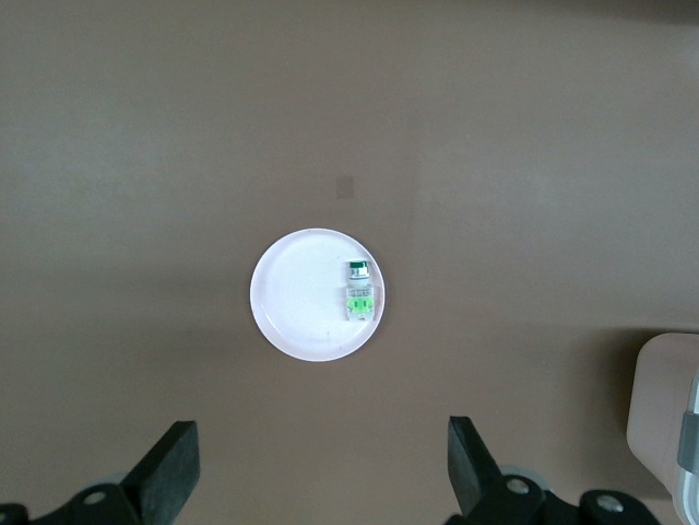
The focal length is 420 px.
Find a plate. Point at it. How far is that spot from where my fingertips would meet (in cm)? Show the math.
Where the fingertips would meet: pixel (326, 427), depth ~ 16.4 cm
Plate: pixel (301, 272), depth ~ 59.2 cm
Forward = object depth - fingertip depth = 59.2 - 16.4 = 42.8 cm
Right of the fingertips ~ -6.1 cm
Down from the fingertips ~ -5.4 cm
Distance = sqrt(forward**2 + right**2 + down**2) = sqrt(42.8**2 + (-6.1)**2 + (-5.4)**2) = 43.6 cm
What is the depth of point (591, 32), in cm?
56.1
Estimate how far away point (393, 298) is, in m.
0.597
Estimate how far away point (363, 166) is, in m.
0.578
